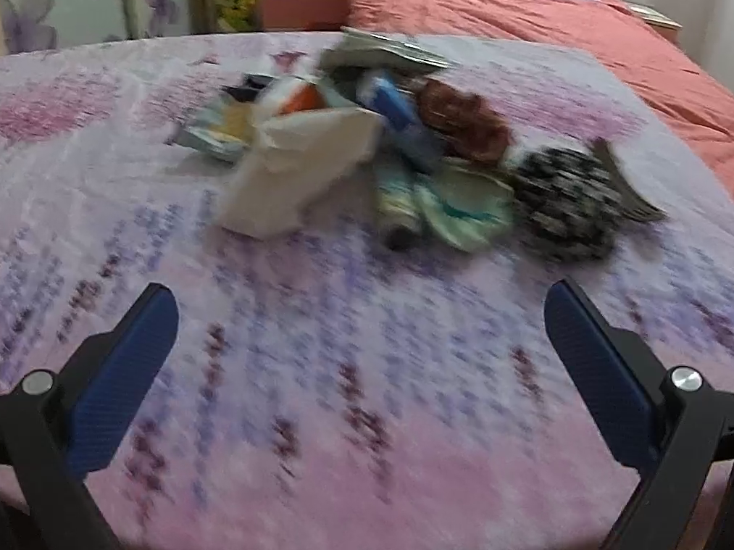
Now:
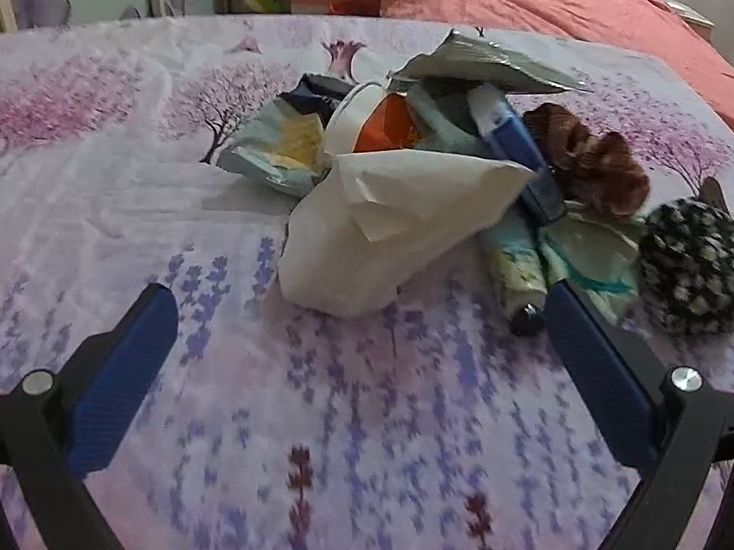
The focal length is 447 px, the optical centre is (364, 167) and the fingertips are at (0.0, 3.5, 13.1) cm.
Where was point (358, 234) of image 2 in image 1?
[266, 173]
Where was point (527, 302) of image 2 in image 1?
[397, 223]
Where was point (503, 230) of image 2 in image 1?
[385, 174]
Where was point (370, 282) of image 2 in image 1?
[273, 205]
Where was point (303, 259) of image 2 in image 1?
[229, 195]
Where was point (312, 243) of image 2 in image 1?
[236, 184]
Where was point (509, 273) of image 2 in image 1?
[381, 201]
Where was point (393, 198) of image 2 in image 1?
[285, 142]
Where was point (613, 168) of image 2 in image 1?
[474, 122]
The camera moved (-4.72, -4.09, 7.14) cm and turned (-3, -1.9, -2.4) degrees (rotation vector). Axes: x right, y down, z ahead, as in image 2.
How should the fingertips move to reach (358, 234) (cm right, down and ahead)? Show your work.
Same point in image 1: (266, 173)
Lens distortion: small
Corrected for the turn = (266, 173) rotated by (3, 1.9, 2.4) degrees = (282, 146)
Disparity in y = 146 − 234 = -88 px
Pixels from centre = 146 − 167 = -21 px
Depth = (focal length × move down − pixels from centre × move ahead) ÷ disparity = (447 × (-4.09) − (-21) × 7.14) ÷ (-88) = (-1828.23 − (-149.94)) ÷ (-88) = -1678.29 ÷ (-88) = 19.1 cm
Right of the camera = (x − centre x) × depth ÷ focal length = (358 − 364) × 19.1 ÷ 447 = -0.3 cm
Down from the camera = (y − centre y) × depth ÷ focal length = (234 − 167) × 19.1 ÷ 447 = 2.9 cm
Offset = (right, down, depth) − fingertips = (-0.3, 2.9, 19.1) − (0.0, 3.5, 13.1) = (-0.3, -0.6, 6.0) cm
Would closing now pinch that exact spot? no
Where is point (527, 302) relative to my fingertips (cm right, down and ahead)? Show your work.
Same point in image 1: (397, 223)
Lens distortion: too large to triangulate
Depth ≈ 18.5 cm
Right of the camera ≈ 7.3 cm
Down from the camera ≈ 6.1 cm
Offset = (right, down, depth) − fingertips = (7.3, 6.1, 18.5) − (0.0, 3.5, 13.1) = (7.3, 2.6, 5.4) cm
Would closing now pinch that exact spot? no
